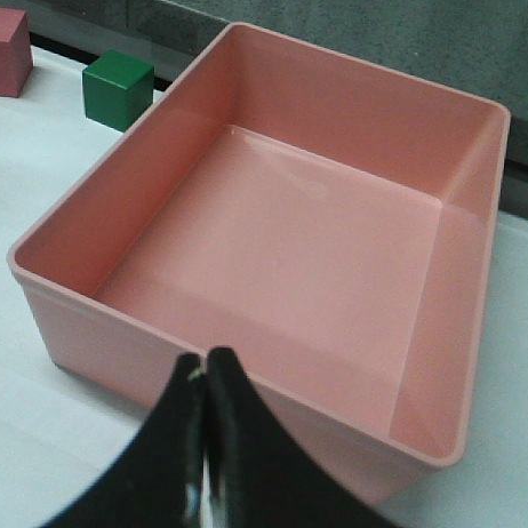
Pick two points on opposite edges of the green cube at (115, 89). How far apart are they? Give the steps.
True size ≈ 6.5 cm
Edges: (103, 123), (128, 57)
Apparent size = √((128 - 103)² + (123 - 57)²) = 71 px
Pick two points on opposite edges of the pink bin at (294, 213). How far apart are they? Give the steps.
True size ≈ 23.6 cm
Edges: (102, 159), (481, 324)
Apparent size = √((481 - 102)² + (324 - 159)²) = 413 px
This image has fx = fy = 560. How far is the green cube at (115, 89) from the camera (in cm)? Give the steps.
Distance = focal length × true size / apparent size = 560 × 6.5 / 71 = 51.3 cm
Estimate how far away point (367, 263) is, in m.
0.45
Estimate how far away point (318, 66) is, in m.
0.48
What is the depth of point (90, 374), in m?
0.35
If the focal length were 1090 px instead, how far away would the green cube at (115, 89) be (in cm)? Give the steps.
Distance = focal length × true size / apparent size = 1090 × 6.5 / 71 = 99.8 cm
